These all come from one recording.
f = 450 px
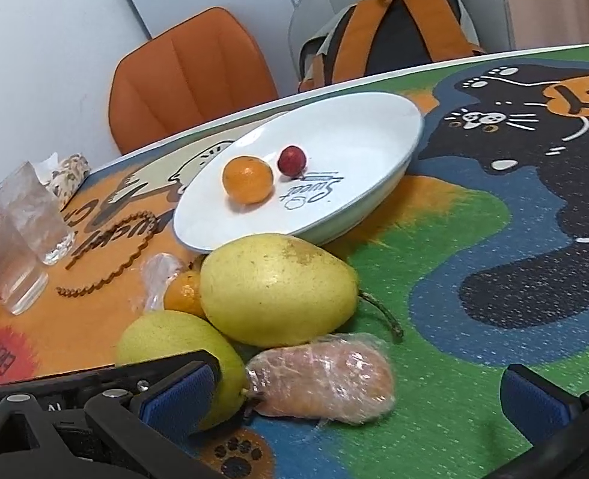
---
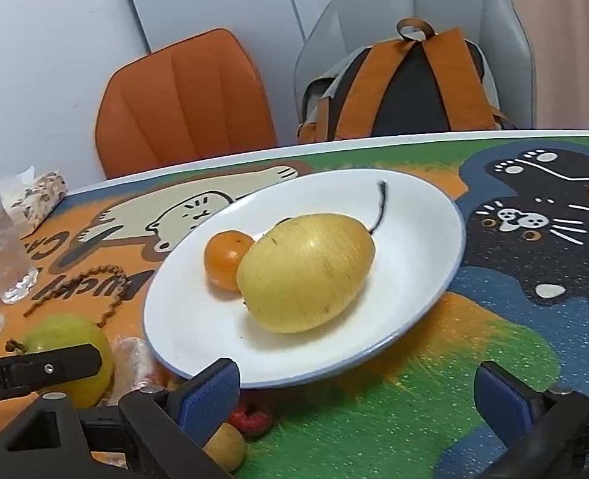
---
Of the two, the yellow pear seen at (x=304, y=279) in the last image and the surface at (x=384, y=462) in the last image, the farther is the yellow pear seen at (x=304, y=279) in the last image.
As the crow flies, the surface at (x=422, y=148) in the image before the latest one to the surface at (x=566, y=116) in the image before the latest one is five inches.
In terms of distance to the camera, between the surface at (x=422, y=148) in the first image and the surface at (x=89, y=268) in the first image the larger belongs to the surface at (x=89, y=268) in the first image.
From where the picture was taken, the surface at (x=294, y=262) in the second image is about nine inches away.
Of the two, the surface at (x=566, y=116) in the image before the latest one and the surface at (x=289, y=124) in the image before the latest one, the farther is the surface at (x=289, y=124) in the image before the latest one.
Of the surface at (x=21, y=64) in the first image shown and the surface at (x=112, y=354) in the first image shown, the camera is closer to the surface at (x=112, y=354) in the first image shown.
